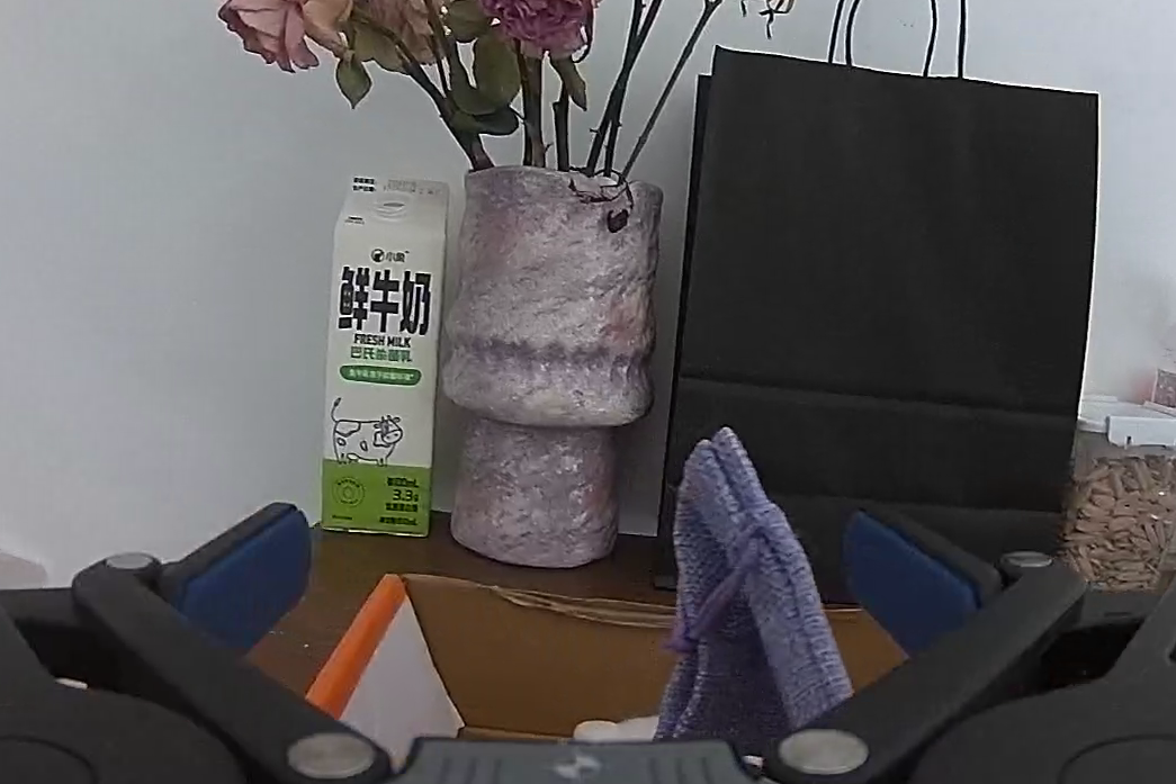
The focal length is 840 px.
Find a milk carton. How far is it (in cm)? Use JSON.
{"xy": [395, 223], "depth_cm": 52.4}
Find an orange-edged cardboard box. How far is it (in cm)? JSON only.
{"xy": [439, 659], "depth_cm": 29.4}
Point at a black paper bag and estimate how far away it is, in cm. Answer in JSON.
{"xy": [889, 237], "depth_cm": 47.5}
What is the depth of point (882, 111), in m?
0.48
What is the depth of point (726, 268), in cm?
48.3
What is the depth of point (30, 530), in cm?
67.9
